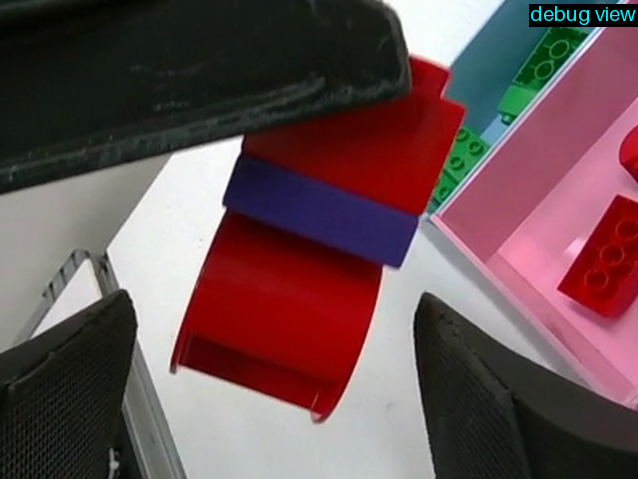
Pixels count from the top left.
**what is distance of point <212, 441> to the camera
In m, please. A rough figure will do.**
roughly 0.56 m

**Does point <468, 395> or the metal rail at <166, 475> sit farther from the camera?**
the metal rail at <166, 475>

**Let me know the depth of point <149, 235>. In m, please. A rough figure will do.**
roughly 0.75 m

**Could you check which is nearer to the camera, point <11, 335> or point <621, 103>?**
point <621, 103>

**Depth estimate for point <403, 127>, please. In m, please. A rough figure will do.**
roughly 0.10 m

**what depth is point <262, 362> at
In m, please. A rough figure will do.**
roughly 0.12 m

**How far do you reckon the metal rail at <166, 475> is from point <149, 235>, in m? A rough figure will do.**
roughly 0.29 m

